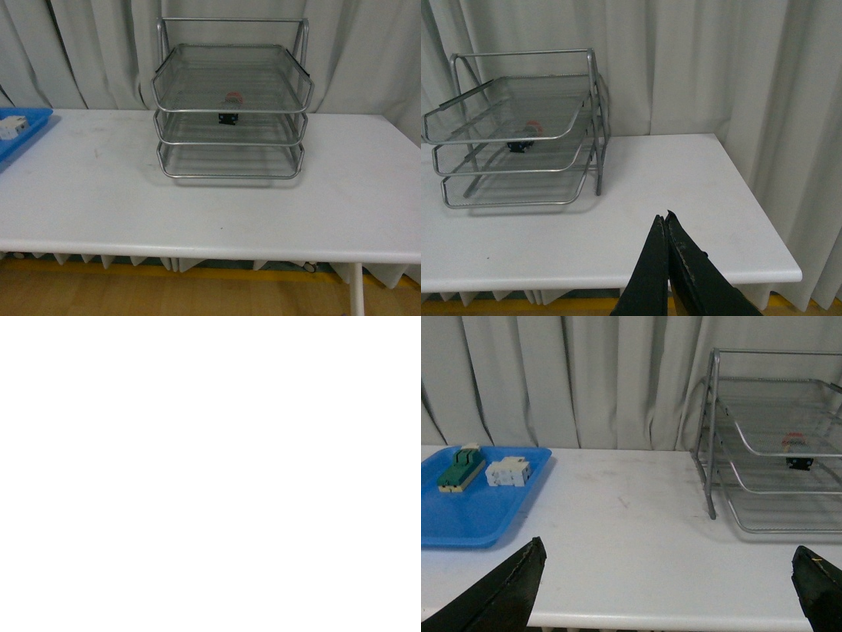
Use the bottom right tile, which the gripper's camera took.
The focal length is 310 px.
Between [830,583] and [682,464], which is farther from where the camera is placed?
[682,464]

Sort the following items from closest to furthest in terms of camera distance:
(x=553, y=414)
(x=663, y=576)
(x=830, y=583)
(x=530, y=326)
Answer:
1. (x=830, y=583)
2. (x=663, y=576)
3. (x=530, y=326)
4. (x=553, y=414)

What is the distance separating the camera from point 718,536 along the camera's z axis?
0.49 metres

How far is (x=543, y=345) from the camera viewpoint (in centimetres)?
61.5

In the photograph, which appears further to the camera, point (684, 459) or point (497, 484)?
point (684, 459)

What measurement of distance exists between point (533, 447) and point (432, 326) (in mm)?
312

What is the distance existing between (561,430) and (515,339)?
8.41 inches

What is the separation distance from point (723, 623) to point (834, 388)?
0.54 metres

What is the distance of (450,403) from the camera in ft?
2.29

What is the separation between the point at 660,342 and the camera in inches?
24.50

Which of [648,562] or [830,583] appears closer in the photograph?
[830,583]

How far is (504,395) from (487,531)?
333mm

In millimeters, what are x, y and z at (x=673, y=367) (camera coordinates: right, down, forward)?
(86, -222, 635)

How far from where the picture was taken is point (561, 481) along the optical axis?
2.103ft

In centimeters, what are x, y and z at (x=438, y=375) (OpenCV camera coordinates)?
(-41.3, -21.2, 66.1)

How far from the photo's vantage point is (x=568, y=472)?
26.61 inches

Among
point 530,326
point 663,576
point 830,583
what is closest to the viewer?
point 830,583

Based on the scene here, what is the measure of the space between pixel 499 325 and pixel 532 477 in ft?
0.99

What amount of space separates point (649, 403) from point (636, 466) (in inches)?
5.84

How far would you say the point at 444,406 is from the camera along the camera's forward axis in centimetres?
70.1

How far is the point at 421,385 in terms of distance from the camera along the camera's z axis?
69.4cm

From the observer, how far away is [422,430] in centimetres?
74.2

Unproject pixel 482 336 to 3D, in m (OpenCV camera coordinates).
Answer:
(-0.299, -0.275, 0.618)
